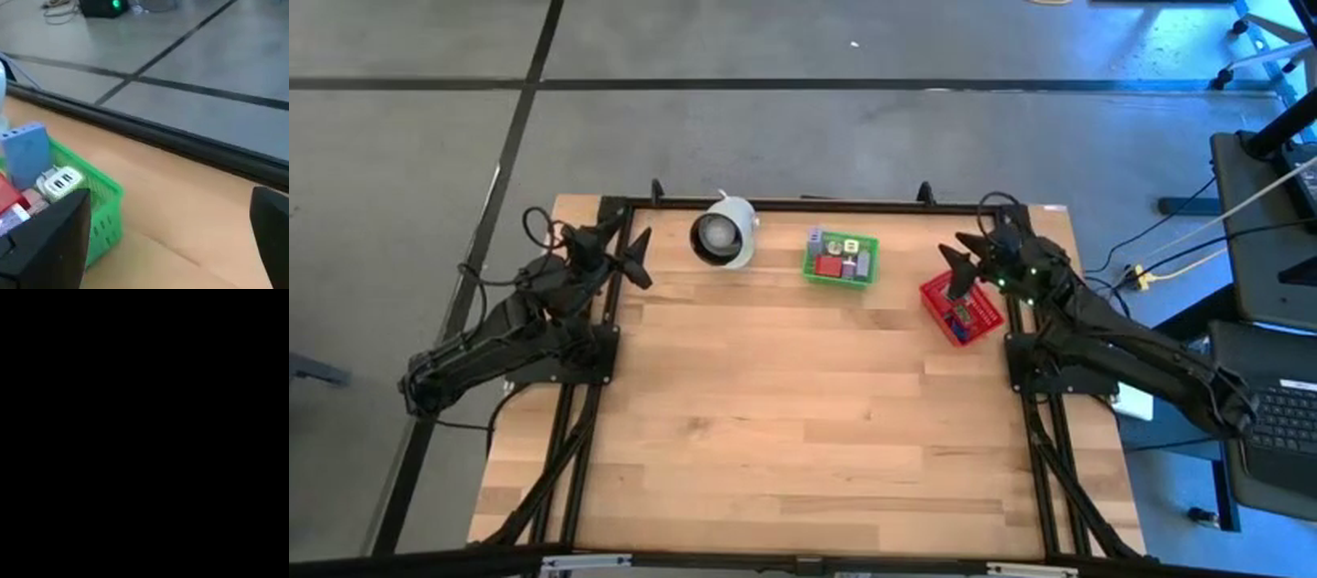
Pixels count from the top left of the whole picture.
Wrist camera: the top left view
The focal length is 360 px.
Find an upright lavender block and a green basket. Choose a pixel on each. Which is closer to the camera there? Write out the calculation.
Upright lavender block: at (24, 152), depth ≈ 34.4 cm
Green basket: at (105, 194), depth ≈ 29.3 cm
Comparison: 29.3 < 34.4
Answer: green basket
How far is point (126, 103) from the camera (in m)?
2.164
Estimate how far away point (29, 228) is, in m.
0.077
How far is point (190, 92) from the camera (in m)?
2.094
